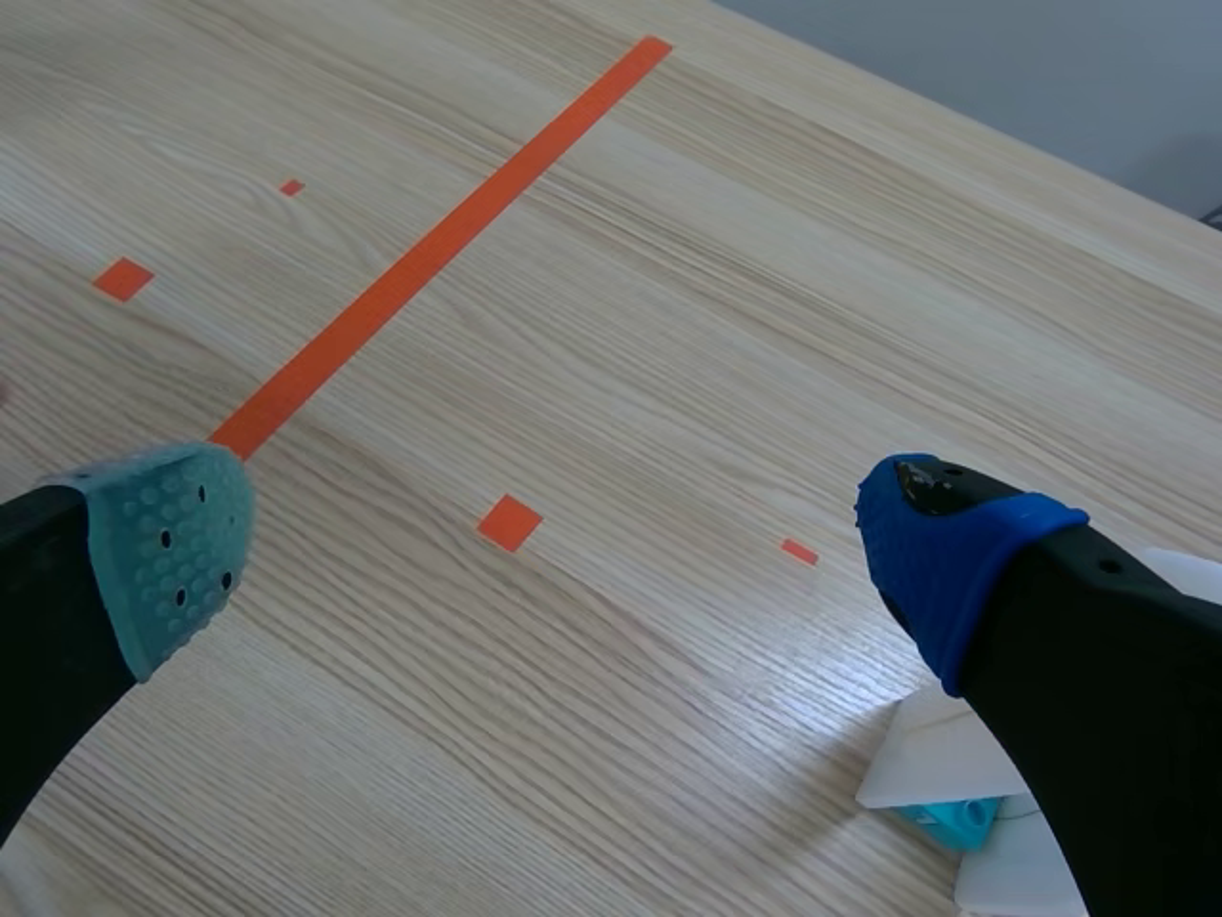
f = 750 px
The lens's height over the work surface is 11.4 in.
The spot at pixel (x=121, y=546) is 8.1 in above the work surface.
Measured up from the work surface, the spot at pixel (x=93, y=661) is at 7.9 in.
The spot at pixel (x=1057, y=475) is 0.0 in above the work surface.
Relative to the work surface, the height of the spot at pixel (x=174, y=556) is 7.8 in.
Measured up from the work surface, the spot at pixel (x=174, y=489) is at 7.9 in.
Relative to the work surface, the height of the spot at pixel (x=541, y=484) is 0.0 in.
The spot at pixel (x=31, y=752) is 8.0 in above the work surface.
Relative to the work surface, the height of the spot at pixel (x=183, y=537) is 7.7 in.
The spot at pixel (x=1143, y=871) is 8.5 in above the work surface.
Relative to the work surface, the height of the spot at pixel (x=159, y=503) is 8.0 in.
